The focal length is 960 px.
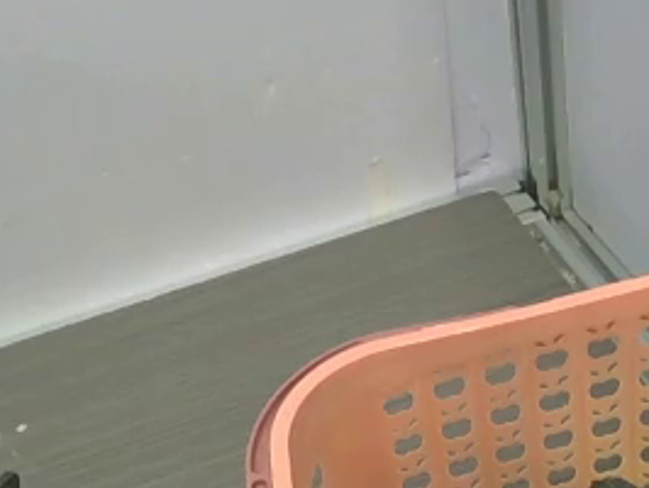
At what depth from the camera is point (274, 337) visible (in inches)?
26.45

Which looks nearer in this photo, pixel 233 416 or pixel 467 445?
pixel 467 445

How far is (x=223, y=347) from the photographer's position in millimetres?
674

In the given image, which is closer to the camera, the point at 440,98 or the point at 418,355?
the point at 418,355

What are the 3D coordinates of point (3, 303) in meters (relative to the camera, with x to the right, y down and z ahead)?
(-0.255, 0.048, 0.759)

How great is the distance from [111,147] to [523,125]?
0.321m

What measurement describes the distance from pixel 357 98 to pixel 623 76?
20.1cm

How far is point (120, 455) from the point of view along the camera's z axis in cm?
60.7

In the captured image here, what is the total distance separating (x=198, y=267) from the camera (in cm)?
77.8

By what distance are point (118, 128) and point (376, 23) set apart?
0.664 ft

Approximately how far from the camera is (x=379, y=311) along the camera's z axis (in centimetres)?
67.1

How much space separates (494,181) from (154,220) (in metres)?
0.276

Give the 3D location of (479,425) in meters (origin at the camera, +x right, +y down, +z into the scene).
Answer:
(0.066, 0.077, 0.402)

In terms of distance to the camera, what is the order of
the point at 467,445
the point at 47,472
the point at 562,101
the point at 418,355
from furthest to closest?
1. the point at 562,101
2. the point at 47,472
3. the point at 467,445
4. the point at 418,355

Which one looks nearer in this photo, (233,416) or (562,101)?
(233,416)

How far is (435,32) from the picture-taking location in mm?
736

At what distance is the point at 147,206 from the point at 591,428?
0.435m

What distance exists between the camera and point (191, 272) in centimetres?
77.7

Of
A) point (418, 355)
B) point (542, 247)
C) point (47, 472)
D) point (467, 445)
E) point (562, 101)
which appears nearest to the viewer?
point (418, 355)

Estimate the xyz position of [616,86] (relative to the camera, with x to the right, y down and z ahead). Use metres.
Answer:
(0.191, -0.102, 0.651)

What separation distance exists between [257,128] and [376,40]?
0.109 metres

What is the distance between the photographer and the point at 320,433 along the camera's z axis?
1.215ft

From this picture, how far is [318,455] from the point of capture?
1.207 ft
